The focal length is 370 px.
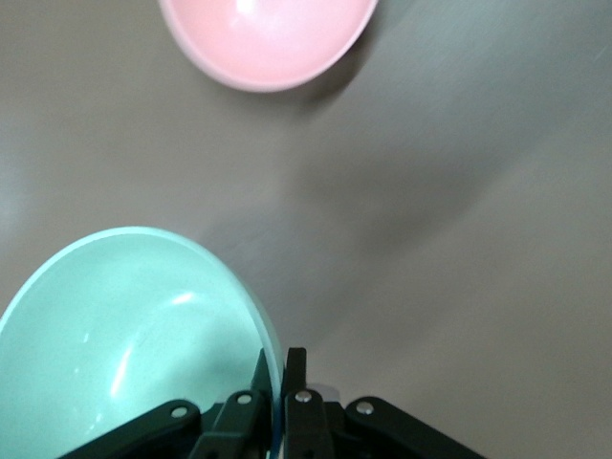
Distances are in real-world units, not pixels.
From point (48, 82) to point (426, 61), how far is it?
31.1 centimetres

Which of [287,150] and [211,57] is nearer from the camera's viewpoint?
[211,57]

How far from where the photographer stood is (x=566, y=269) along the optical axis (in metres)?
0.26

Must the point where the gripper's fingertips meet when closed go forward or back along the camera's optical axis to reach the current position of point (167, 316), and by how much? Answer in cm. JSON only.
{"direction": "forward", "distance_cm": 2.2}

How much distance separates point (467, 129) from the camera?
0.25 metres

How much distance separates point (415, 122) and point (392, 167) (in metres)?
0.04

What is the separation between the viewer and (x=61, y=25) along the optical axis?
11.76 inches

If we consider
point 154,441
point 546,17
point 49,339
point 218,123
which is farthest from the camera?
point 218,123

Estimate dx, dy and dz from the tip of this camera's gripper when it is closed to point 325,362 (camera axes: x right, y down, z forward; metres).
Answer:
(0.026, 0.058, 0.167)

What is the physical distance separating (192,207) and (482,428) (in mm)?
312

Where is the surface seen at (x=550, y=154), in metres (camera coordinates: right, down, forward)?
(0.161, -0.051, 0.244)

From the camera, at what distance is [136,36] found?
28.7 cm

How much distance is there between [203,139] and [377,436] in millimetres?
259

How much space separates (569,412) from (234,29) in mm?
386

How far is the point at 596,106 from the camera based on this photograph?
230 mm

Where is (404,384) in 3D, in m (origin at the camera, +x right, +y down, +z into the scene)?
(0.084, 0.133, 0.319)

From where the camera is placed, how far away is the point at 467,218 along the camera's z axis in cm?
26.9

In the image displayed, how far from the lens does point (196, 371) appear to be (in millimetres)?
181

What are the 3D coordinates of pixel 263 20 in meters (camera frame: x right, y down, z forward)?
(-0.031, -0.146, 0.255)

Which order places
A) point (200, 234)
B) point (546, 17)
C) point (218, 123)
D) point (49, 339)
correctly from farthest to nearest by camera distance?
point (200, 234) > point (218, 123) > point (546, 17) > point (49, 339)

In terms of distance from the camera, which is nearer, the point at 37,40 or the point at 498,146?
the point at 498,146

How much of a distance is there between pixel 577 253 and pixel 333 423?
0.779ft

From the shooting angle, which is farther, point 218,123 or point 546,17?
point 218,123

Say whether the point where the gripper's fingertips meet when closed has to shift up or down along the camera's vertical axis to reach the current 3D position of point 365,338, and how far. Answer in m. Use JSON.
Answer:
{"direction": "down", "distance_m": 0.032}

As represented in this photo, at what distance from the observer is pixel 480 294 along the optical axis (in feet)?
0.93

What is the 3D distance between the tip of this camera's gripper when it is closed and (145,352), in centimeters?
7.4

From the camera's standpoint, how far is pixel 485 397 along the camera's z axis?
305 mm
